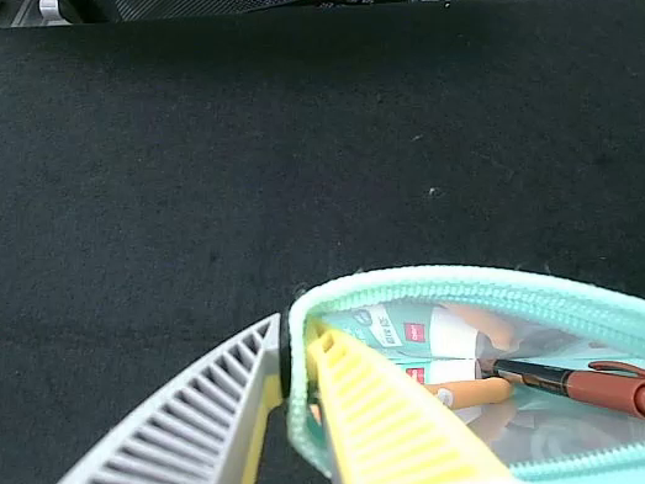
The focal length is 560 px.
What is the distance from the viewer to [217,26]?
35.7 centimetres

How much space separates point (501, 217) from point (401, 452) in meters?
0.232

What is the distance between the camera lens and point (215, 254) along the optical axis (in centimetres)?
30.4

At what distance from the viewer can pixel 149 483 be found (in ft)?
0.267

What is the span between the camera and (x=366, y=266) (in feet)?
0.970

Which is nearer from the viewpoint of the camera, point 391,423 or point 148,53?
point 391,423

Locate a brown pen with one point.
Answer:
[579, 388]

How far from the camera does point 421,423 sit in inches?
3.60

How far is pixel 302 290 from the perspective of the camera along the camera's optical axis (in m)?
0.293

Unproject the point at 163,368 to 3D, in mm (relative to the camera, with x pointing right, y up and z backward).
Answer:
(-80, -64, -284)

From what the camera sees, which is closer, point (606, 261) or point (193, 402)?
point (193, 402)

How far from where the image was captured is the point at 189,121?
334 mm

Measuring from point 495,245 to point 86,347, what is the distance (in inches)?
8.62

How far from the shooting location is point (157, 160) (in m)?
0.327

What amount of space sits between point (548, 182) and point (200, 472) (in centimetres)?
26.8

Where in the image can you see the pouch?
[492, 285]

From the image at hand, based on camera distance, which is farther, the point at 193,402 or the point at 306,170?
the point at 306,170

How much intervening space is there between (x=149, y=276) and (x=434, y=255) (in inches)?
6.01

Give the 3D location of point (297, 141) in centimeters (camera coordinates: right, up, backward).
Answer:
(-1.4, 5.9, -32.4)
